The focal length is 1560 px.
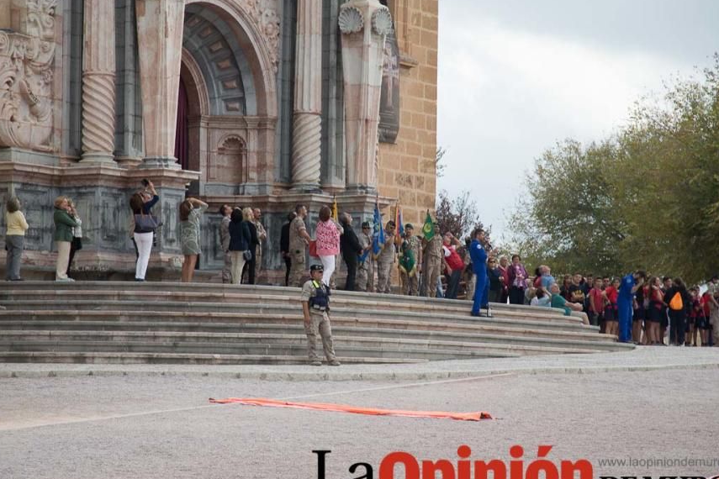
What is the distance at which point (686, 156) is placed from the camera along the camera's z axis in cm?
4183

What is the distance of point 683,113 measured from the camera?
45.0 metres

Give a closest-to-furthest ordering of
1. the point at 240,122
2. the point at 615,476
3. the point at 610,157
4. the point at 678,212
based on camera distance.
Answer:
the point at 615,476 → the point at 240,122 → the point at 678,212 → the point at 610,157

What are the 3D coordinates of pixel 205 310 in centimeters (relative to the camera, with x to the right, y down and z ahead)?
(-211, 98, 2135)

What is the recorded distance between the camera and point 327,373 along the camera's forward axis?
18.0 metres

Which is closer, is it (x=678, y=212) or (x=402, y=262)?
(x=402, y=262)

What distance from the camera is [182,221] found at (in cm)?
2339

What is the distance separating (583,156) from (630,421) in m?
51.9

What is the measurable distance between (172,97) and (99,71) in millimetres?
1296

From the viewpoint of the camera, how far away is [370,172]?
3063 cm

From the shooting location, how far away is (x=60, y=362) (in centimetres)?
1963

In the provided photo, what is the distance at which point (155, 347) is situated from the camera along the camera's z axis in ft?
66.0

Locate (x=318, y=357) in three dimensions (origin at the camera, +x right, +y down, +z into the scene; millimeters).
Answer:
(-525, 1504, 19828)

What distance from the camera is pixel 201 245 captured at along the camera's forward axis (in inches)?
1151

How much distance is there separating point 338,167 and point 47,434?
18.6 m

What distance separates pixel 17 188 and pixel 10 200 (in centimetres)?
202

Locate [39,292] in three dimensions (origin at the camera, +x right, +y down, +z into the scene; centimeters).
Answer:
(-452, 74, 2190)

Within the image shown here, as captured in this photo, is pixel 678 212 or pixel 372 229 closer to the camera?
pixel 372 229

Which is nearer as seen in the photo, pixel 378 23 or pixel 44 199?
pixel 44 199

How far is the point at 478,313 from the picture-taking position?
2462 centimetres

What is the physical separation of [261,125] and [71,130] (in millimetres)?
4884

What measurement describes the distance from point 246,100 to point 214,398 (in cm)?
1562

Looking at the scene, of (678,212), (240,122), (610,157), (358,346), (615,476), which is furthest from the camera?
(610,157)
